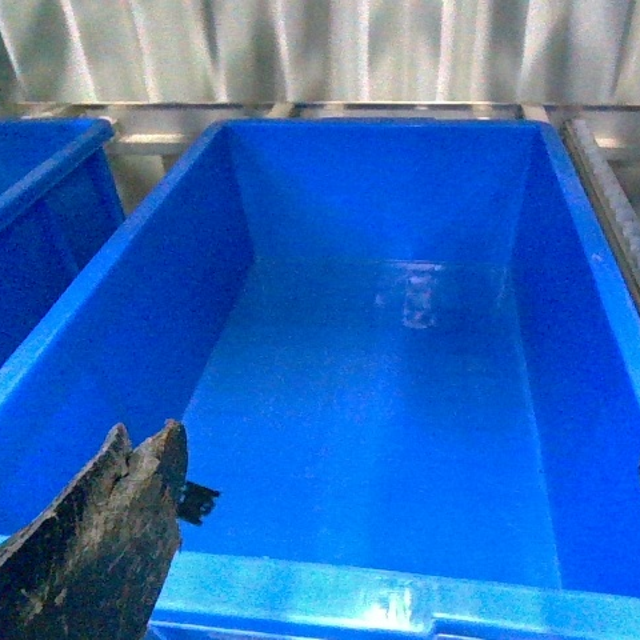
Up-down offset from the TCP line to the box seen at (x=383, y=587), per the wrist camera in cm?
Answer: down: 10.9 centimeters
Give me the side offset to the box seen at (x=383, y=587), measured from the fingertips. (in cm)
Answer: left: 0.4 centimeters
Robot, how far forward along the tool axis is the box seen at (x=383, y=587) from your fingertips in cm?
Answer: around 4.3 centimeters
